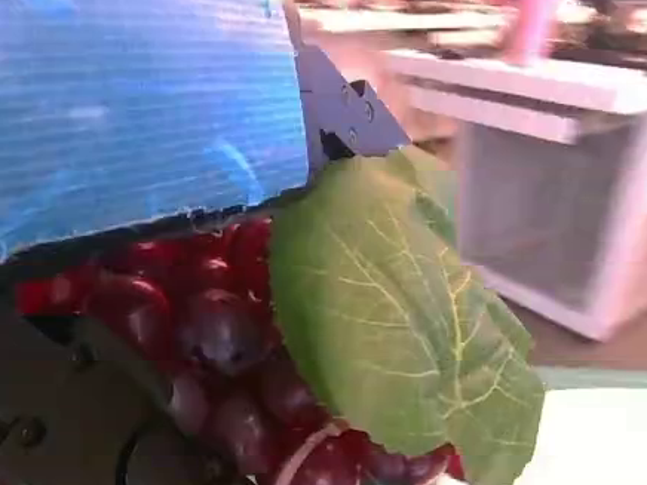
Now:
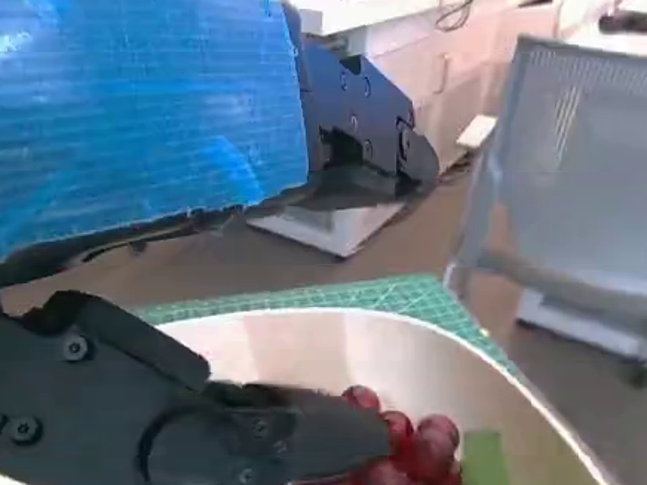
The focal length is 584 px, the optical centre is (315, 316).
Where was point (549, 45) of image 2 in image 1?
out of view
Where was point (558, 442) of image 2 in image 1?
out of view
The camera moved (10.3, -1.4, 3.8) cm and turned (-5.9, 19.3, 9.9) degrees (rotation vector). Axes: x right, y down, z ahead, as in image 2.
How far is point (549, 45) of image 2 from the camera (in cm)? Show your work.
Same point in image 1: out of view, so can't triangulate
Depth by eye ≈ 84.3 cm
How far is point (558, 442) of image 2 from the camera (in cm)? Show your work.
Same point in image 1: out of view, so can't triangulate
Depth by eye ≈ 23.6 cm
